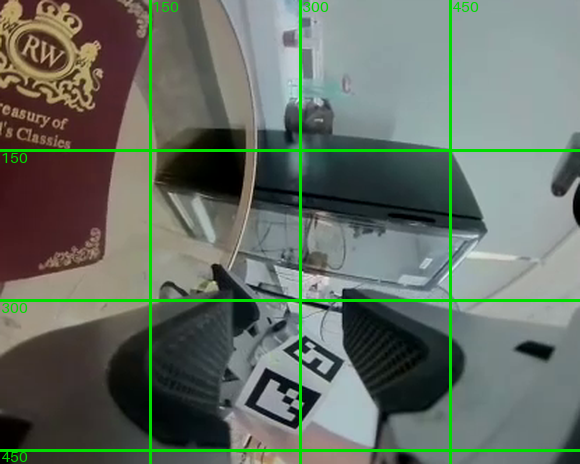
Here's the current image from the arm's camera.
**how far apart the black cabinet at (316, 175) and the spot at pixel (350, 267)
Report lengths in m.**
Estimated: 0.35 m.

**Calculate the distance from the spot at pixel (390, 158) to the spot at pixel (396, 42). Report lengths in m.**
0.48 m

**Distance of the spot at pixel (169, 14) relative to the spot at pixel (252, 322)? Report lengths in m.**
My estimate is 0.49 m.

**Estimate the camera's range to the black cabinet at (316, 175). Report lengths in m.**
It's about 0.62 m away.

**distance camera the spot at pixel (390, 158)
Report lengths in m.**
That's 0.64 m.

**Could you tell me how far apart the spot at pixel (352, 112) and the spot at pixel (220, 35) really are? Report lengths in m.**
0.75 m or so.

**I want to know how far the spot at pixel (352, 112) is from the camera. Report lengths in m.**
Roughly 0.85 m.

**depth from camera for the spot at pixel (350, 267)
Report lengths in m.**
Roughly 0.75 m.

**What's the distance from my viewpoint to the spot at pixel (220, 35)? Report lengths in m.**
Estimated at 0.26 m.

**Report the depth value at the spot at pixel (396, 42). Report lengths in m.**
0.55 m.

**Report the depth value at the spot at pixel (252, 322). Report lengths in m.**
Somewhere near 0.25 m.

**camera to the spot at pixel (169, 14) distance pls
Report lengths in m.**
Roughly 0.20 m from the viewpoint.

